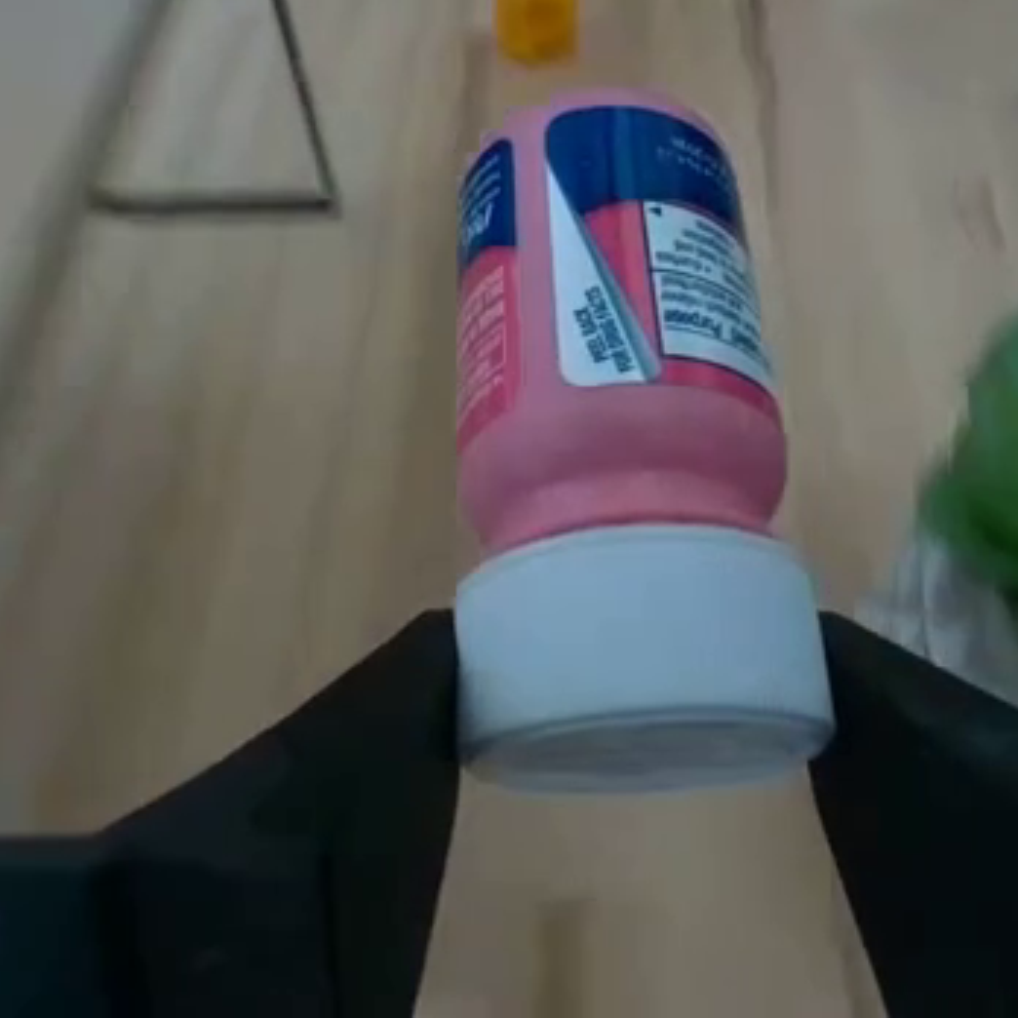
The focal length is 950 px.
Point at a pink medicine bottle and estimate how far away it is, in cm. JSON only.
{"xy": [645, 683], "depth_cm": 8.5}
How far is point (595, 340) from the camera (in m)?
0.10
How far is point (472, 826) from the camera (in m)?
0.27
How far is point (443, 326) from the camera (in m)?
0.37
